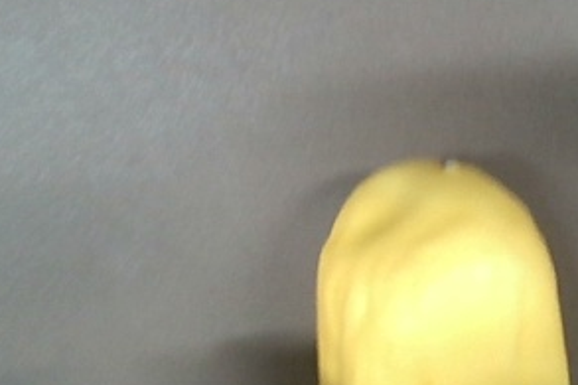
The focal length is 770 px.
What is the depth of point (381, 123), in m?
0.189
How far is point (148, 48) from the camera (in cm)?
18.9
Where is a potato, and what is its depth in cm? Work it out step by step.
Pixel: (442, 358)
Edges: (320, 374), (567, 374)
Size in pixels = 567 − 320 = 247 px
Physical size ≈ 4.9 cm
Distance from the camera = focal length × physical size ÷ size in pixels = 770 × 4.9 ÷ 247 = 15.3 cm
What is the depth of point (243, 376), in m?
0.193
